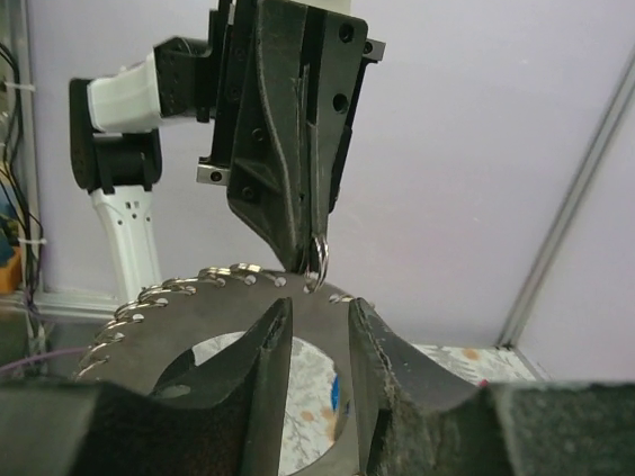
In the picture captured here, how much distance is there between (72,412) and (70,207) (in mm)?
854

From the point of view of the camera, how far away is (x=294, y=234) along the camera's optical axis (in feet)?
0.562

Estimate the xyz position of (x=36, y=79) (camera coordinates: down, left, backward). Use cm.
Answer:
(-24.4, 43.2, -68.5)

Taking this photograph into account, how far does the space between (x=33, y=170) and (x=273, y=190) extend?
0.696 meters

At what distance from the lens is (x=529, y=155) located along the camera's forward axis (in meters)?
0.863

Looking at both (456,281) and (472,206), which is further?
(456,281)

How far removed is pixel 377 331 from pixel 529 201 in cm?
91.1

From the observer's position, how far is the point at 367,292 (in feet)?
3.101

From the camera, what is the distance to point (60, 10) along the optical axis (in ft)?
2.142

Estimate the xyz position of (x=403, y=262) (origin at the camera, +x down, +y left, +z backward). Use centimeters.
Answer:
(5.3, -18.2, -92.8)

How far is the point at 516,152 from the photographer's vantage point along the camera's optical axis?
0.857m

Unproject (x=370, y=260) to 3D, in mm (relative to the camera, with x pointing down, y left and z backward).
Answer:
(47, -111, -914)

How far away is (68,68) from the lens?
68.5cm

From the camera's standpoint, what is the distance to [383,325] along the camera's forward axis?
0.373 ft

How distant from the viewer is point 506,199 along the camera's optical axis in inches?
35.36

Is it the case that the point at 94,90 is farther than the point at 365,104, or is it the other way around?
the point at 365,104

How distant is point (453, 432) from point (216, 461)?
32 mm

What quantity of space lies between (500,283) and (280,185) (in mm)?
919

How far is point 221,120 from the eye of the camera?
23.3 centimetres

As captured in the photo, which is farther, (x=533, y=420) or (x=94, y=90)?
(x=94, y=90)

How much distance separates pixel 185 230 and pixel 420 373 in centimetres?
79.1

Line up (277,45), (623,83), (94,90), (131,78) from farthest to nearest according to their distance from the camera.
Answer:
(623,83) → (94,90) → (131,78) → (277,45)

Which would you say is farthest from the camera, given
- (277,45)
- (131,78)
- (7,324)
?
(7,324)
